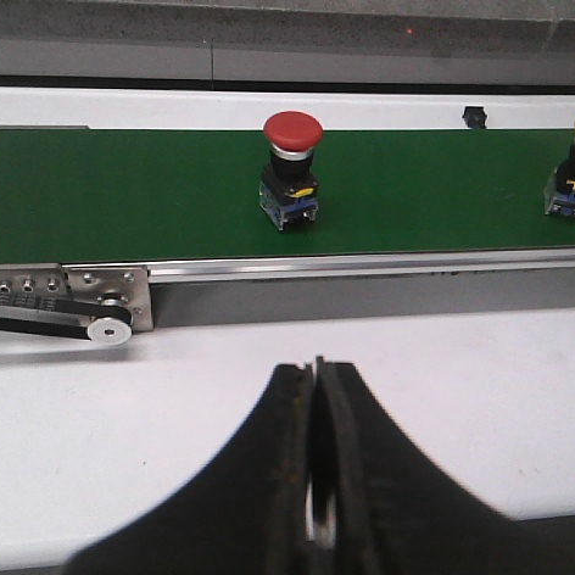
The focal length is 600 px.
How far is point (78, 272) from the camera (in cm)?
38.3
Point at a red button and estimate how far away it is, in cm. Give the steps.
Pixel: (292, 130)
Edge pixels: (264, 131), (322, 131)
Apparent size = 322 − 264 = 58 px
Physical size ≈ 3.7 cm
Distance from the camera = focal length × physical size / apparent size = 600 × 3.7 / 58 = 38.3 cm
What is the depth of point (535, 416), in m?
0.416
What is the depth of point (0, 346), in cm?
41.6
